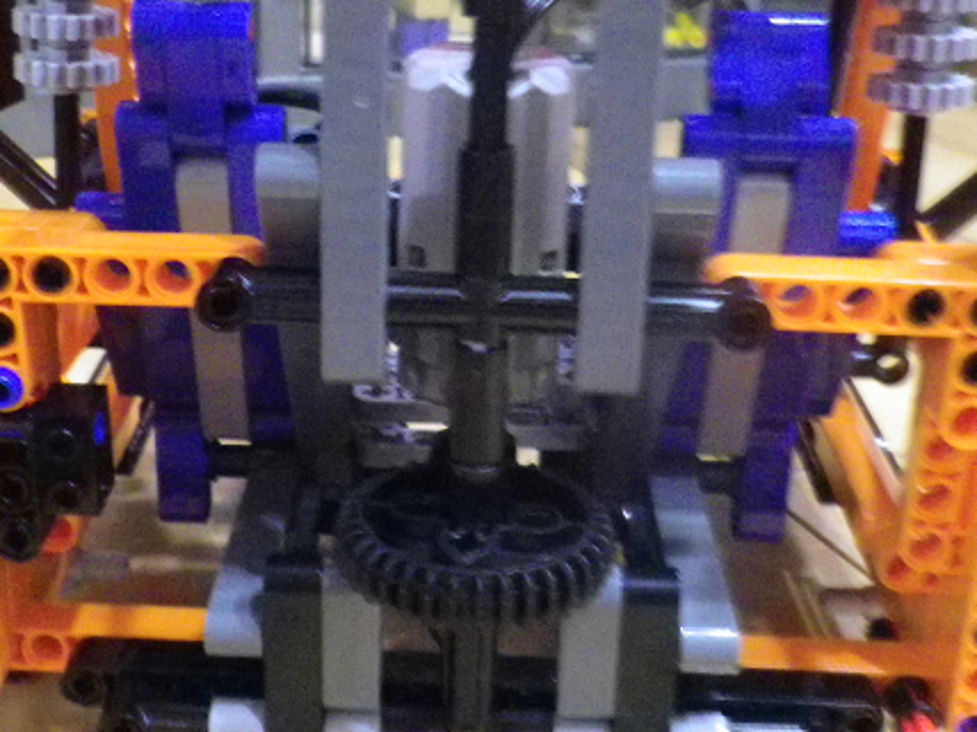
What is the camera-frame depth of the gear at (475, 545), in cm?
19.8
